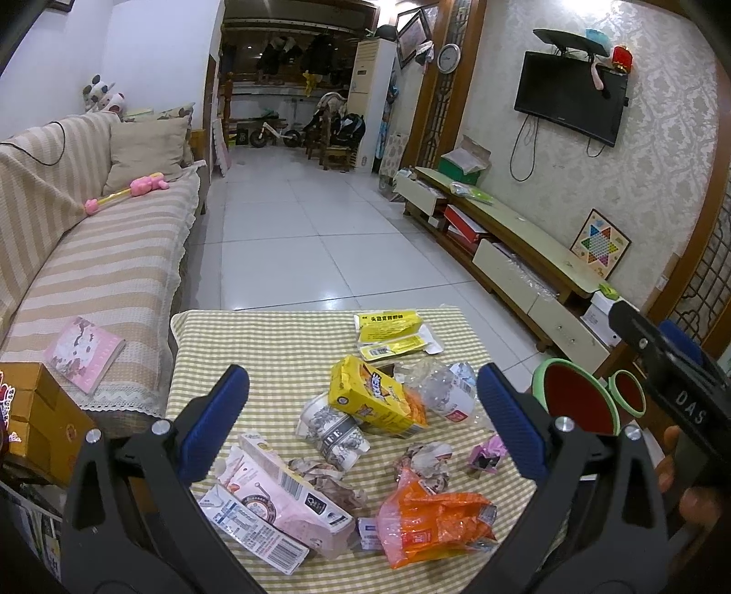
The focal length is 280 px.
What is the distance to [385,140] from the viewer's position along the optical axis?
303.4 cm

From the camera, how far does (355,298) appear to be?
129.0 centimetres

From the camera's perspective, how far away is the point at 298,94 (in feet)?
12.195

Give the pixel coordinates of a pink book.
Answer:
(84, 351)

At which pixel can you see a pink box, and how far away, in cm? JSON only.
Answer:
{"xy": [283, 498], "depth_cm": 19.3}

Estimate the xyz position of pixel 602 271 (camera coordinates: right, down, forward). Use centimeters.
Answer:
(131.2, -8.3, 112.4)

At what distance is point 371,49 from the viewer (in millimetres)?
2337

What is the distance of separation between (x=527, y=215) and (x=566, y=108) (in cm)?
79.0

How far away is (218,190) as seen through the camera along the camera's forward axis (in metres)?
2.134

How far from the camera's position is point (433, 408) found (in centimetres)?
31.8

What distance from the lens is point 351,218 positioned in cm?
201.8

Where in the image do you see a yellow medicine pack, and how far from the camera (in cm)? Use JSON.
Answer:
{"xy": [389, 324], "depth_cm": 45.5}

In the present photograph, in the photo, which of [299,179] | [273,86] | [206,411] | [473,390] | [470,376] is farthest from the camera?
[273,86]

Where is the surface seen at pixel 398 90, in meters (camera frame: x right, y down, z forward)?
(0.394, -2.251, 2.641)

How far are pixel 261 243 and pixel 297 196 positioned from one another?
2.761ft

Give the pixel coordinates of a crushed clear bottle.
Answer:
(447, 387)

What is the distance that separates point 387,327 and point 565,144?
1.679m

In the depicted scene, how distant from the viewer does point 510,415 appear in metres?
0.078

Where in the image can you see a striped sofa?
(91,256)

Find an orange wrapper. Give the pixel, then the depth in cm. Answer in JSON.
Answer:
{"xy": [434, 520], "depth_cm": 17.8}

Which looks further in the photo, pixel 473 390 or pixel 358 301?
pixel 358 301

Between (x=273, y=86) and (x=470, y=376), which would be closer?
(x=470, y=376)

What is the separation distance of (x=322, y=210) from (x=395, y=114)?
1708 mm
